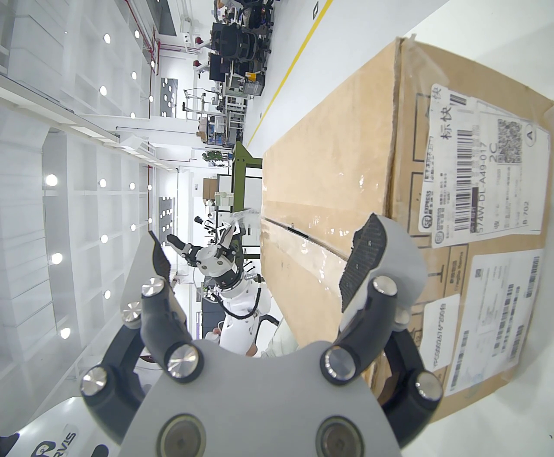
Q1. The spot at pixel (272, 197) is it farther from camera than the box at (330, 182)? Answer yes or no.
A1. Yes.

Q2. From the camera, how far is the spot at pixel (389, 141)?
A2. 9.9 cm.

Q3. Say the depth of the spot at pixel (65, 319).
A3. 398.9 cm.

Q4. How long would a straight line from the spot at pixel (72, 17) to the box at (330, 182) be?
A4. 594.3 cm.

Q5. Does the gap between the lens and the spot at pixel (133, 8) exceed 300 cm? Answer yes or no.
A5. Yes.

